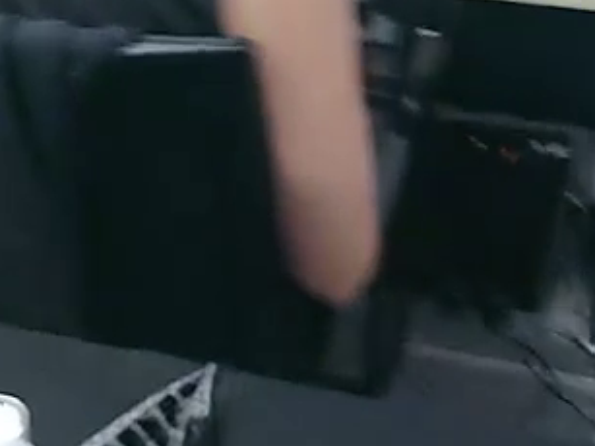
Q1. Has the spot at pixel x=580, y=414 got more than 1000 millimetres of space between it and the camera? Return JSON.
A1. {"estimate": true}

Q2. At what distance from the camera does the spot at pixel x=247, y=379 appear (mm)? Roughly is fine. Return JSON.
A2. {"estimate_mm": 467}

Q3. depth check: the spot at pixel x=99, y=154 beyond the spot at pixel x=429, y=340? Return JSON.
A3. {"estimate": false}

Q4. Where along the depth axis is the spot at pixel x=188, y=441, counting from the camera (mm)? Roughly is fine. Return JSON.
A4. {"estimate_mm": 111}

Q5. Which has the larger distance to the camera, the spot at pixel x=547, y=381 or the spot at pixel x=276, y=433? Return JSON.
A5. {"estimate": "spot at pixel x=547, y=381"}

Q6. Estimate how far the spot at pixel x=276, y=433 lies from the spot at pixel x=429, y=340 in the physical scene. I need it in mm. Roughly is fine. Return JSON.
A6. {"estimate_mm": 1204}

